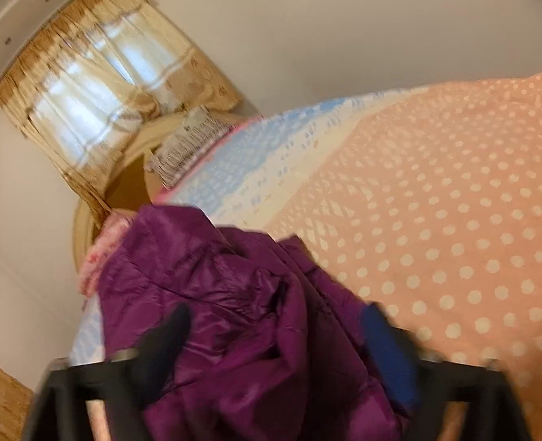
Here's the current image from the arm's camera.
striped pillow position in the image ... column 189, row 148
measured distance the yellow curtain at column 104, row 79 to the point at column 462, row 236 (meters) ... 2.04
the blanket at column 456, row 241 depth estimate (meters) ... 0.14
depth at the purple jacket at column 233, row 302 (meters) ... 0.16
